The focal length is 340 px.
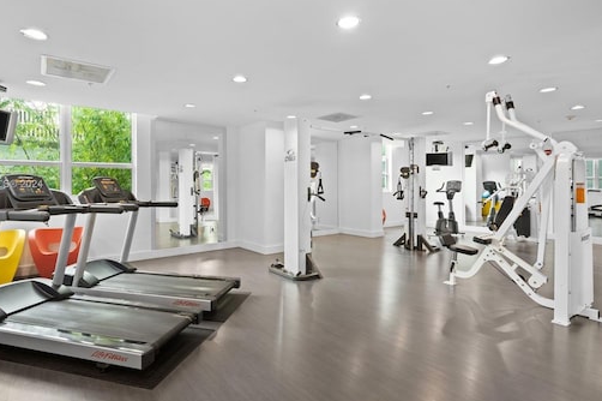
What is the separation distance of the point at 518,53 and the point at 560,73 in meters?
1.10

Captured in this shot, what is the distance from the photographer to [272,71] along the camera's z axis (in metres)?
3.71

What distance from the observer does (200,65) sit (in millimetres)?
3449

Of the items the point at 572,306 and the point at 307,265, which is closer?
the point at 572,306

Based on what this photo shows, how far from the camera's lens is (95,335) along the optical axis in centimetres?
259

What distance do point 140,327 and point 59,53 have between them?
2.68 metres

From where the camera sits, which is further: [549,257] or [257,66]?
[549,257]

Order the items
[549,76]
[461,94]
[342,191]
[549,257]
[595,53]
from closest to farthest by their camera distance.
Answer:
[595,53]
[549,76]
[461,94]
[549,257]
[342,191]

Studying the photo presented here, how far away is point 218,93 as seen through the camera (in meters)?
4.53

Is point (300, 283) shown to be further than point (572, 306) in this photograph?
Yes

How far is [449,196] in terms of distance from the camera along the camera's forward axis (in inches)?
338

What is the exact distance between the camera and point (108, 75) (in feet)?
11.8

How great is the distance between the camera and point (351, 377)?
8.09 ft

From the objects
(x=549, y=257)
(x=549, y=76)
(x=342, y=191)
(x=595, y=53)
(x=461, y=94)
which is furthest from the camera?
(x=342, y=191)

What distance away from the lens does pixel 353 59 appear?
3.42 meters

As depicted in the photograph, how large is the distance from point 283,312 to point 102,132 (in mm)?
4556

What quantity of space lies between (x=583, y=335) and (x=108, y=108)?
21.9 feet

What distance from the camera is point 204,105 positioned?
5.20m

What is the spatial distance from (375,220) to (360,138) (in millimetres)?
2175

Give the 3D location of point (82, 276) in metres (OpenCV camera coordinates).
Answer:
(-2.64, 0.91, 3.86)

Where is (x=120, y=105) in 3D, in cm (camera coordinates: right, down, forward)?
(-289, -152, 505)

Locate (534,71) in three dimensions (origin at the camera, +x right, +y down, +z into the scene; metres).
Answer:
(2.58, -1.45, 3.91)

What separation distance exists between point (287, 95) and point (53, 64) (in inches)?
110
